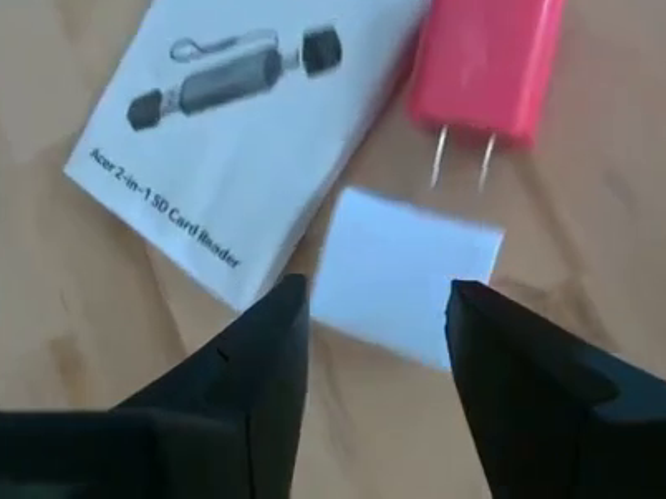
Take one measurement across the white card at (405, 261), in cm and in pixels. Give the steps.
Physical span ~ 3.7 cm
Edge pixels: (379, 344), (423, 210)
Span in the image = sqrt((423 - 379)**2 + (344 - 210)**2) = 141 px
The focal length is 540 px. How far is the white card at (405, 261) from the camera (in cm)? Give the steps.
Depth = focal length * physical span / span in the image = 540 * 3.7 / 141 = 14.2 cm
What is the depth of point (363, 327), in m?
0.144
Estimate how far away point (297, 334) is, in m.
0.084
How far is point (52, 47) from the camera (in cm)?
21.2
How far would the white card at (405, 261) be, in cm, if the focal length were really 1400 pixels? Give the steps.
Depth = focal length * physical span / span in the image = 1400 * 3.7 / 141 = 36.7 cm
